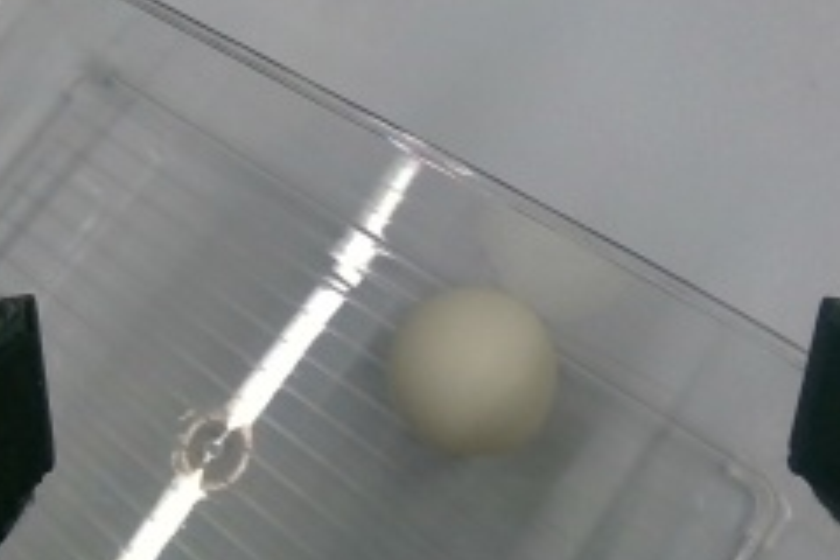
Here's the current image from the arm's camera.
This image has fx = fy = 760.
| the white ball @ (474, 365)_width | 3.8 cm. |
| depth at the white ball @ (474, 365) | 17.2 cm. |
